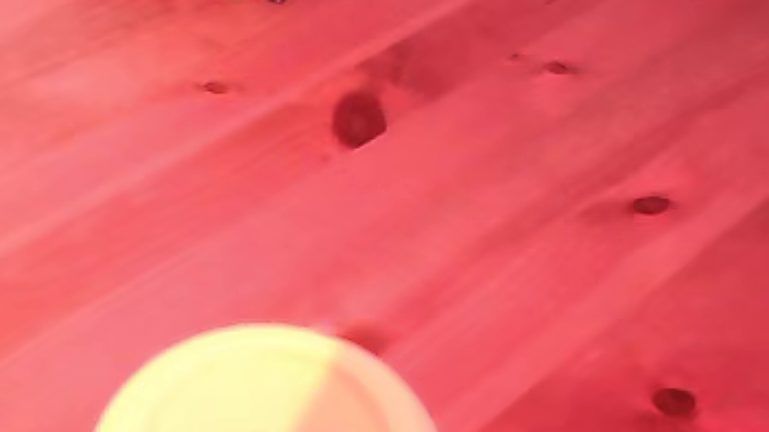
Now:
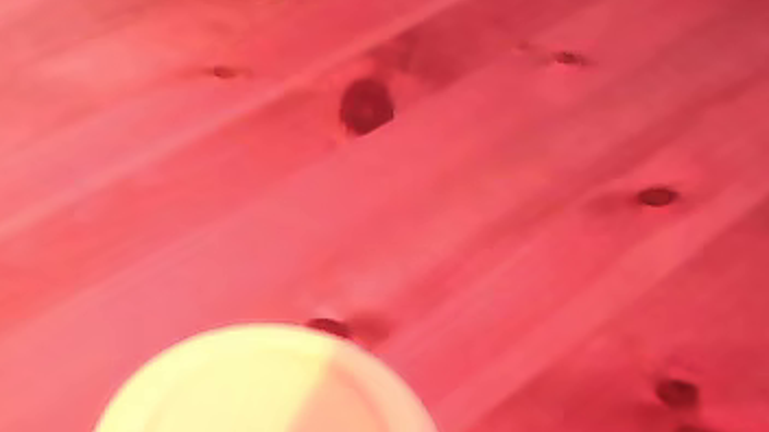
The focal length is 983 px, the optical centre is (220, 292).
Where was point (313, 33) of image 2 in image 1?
[305, 47]
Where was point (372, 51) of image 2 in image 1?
[363, 64]
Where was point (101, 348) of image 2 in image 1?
[98, 366]
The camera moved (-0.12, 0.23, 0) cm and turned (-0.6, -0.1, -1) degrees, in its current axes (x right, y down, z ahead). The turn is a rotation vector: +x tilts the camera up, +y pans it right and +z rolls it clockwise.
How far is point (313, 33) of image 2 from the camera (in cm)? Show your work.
Same point in image 1: (305, 47)
Lens distortion: small
Corrected for the turn = (305, 47) rotated by (0.6, 0.1, 1) degrees = (311, 38)
Disparity in y = 38 - 33 = 5 px, too small to triangulate
Estimated depth: about 52.7 cm
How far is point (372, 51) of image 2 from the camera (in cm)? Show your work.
Same point in image 1: (363, 64)
Lens distortion: small
Corrected for the turn = (363, 64) rotated by (0.6, 0.1, 1) degrees = (369, 56)
Disparity in y = 56 - 51 = 5 px, too small to triangulate
Estimated depth: about 51.6 cm
